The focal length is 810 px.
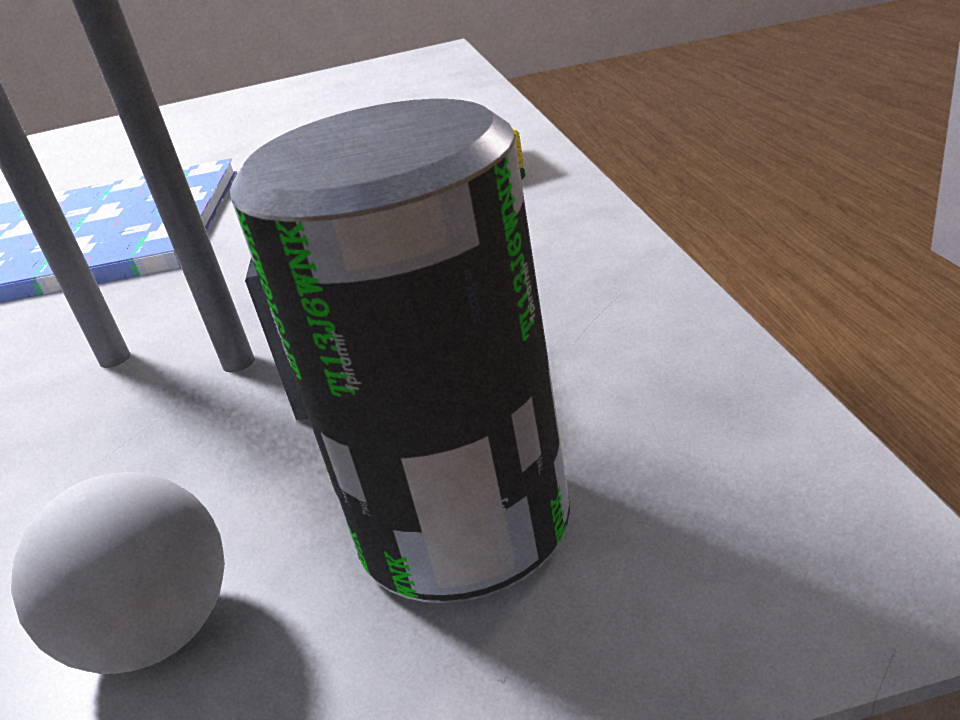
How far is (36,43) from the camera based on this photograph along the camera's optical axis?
3.344m

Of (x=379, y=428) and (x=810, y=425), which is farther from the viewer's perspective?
(x=810, y=425)

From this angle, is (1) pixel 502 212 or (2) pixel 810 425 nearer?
(1) pixel 502 212

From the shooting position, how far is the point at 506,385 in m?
0.193

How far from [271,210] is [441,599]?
0.374ft

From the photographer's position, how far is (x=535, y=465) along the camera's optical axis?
0.691 feet

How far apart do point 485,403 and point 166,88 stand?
3744mm

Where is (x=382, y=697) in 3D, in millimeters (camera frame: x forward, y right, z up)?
(204, -24, -85)

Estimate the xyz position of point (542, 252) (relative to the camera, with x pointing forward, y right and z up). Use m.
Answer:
(0.401, 0.031, 0.053)

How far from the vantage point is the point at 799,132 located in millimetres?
2463

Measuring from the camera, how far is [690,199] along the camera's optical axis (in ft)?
7.189

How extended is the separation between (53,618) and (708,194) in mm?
2188

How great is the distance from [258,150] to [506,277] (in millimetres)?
67

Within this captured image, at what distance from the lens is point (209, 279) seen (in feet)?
1.086

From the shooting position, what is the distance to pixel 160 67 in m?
3.437

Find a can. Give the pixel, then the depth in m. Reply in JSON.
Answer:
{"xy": [415, 338], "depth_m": 0.176}

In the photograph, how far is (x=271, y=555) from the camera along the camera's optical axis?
0.833ft
